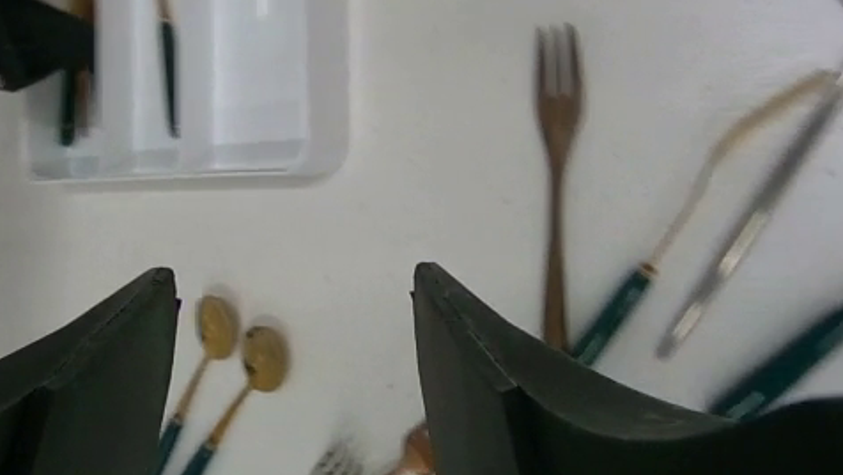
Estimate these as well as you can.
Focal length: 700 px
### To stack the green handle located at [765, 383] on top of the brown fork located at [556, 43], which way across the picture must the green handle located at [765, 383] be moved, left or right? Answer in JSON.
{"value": "left"}

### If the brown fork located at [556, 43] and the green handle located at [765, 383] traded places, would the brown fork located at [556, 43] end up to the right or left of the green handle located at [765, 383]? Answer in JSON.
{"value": "right"}

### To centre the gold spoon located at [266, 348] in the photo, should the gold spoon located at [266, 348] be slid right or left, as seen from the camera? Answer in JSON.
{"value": "right"}

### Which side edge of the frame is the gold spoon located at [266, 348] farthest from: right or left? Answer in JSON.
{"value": "right"}

